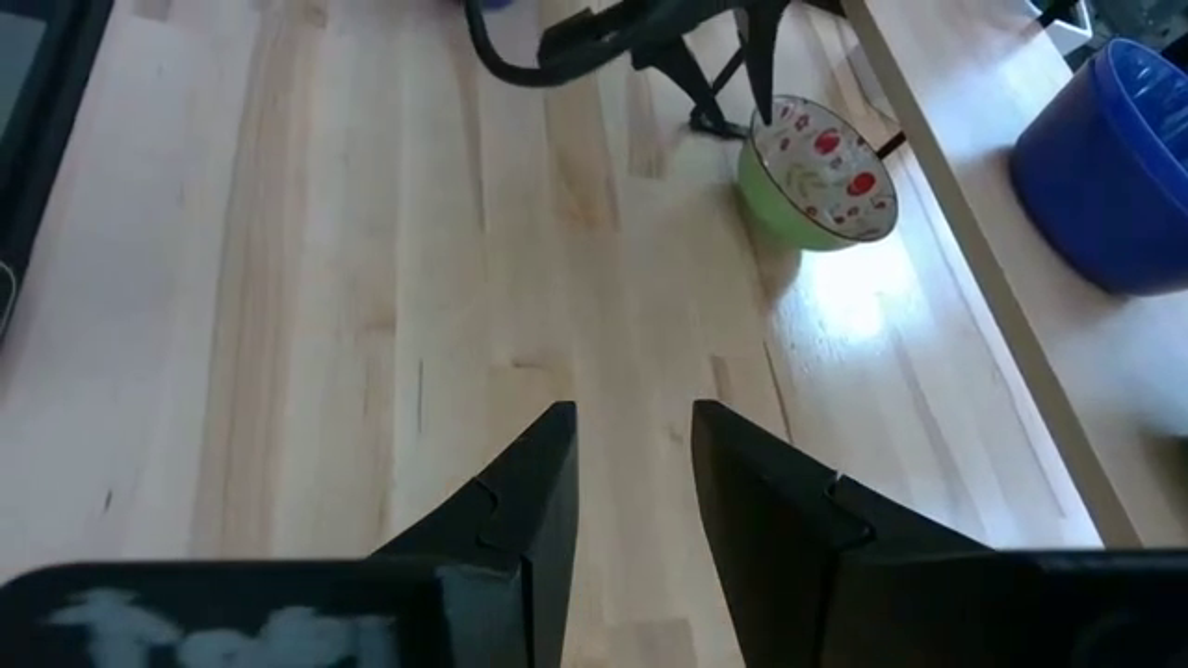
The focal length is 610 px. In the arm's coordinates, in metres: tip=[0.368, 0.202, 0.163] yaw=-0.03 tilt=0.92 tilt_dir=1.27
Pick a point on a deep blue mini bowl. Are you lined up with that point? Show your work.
Deep blue mini bowl: at (1099, 156)
Spot straight below the gripper: (478, 567)
Error right in the image ≈ 0.210 m
Error up in the image ≈ 0.145 m
Image right, in the arm's axes = (cos(yaw), sin(yaw)) = (cos(-0.03), sin(-0.03)) = (1.000, -0.030)
Image up, in the arm's axes = (-sin(yaw), cos(yaw)) = (0.030, 1.000)
Move = error right · image right + error up · image up = 0.210 · (1.000, -0.030) + 0.145 · (0.030, 1.000) = (0.214, 0.139) m
New position = tip + move = (0.368, 0.202) + (0.214, 0.139) = (0.582, 0.341) m
Distance to move = √(0.214² + 0.139²) = 0.255 m
Lined up (within 0.02 m)? 0.255 ≥ 0.02, so no
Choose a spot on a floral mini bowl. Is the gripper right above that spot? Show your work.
Floral mini bowl: at (813, 179)
Spot straight below the gripper: (478, 567)
Error right in the image ≈ 0.220 m
Error up in the image ≈ 0.280 m
Image right, in the arm's axes = (cos(yaw), sin(yaw)) = (cos(-0.03), sin(-0.03)) = (1.000, -0.030)
Image up, in the arm's axes = (-sin(yaw), cos(yaw)) = (0.030, 1.000)
Move = error right · image right + error up · image up = 0.220 · (1.000, -0.030) + 0.280 · (0.030, 1.000) = (0.228, 0.273) m
New position = tip + move = (0.368, 0.202) + (0.228, 0.273) = (0.596, 0.475) m
Distance to move = √(0.228² + 0.273²) = 0.356 m
Lined up (within 0.02 m)? 0.356 ≥ 0.02, so no
